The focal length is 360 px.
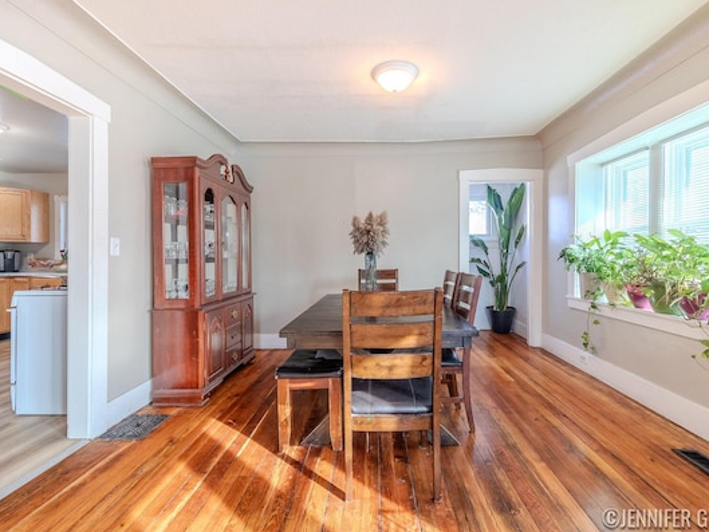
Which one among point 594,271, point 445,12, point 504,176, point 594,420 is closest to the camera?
point 445,12

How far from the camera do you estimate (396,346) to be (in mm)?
1630

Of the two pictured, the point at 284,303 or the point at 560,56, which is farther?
the point at 284,303

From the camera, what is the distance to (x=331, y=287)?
176 inches

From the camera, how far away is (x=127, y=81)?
2.60 metres

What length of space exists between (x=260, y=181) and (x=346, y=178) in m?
1.05

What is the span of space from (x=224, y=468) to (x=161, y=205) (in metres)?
1.95

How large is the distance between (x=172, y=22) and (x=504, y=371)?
3.69 metres

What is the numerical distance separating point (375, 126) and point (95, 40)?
2358 millimetres

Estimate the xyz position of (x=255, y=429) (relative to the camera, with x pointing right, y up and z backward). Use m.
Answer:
(-0.64, -1.06, -2.42)

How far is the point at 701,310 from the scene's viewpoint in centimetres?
213

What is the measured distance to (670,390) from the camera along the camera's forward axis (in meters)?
2.40

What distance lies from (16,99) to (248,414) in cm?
319

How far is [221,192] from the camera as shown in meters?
3.26

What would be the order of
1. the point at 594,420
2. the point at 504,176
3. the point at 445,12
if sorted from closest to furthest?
the point at 445,12 → the point at 594,420 → the point at 504,176

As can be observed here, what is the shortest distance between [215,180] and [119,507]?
2301 millimetres

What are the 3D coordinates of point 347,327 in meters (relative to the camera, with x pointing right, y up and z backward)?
(-0.03, -0.27, -1.61)

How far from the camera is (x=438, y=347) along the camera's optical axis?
5.32 feet

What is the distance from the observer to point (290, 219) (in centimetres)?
447

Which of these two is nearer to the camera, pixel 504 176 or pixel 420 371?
pixel 420 371

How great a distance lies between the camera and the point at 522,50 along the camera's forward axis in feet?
7.66

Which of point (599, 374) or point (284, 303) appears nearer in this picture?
point (599, 374)

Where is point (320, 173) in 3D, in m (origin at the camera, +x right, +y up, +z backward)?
(-0.40, 1.13, -4.43)
